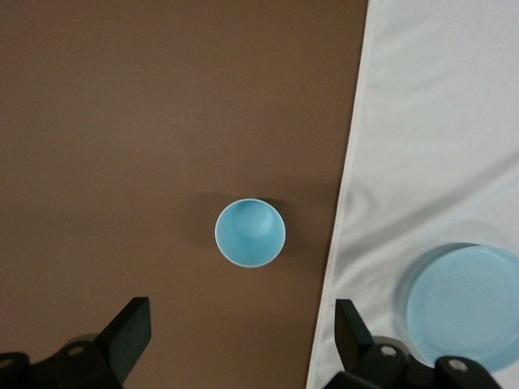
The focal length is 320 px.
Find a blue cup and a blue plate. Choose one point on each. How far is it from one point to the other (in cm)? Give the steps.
Blue cup: at (249, 230), depth ≈ 42.3 cm
Blue plate: at (462, 314), depth ≈ 43.6 cm
Difference across the image ≈ 32.1 cm
Depth difference = 43.6 - 42.3 = 1.3 cm
Total distance = sqrt(difference across the image^2 + depth difference^2) = sqrt(32.1^2 + 1.3^2) = 32.1 cm
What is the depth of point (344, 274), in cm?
43.3
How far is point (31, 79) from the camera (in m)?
0.40
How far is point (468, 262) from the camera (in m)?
0.43
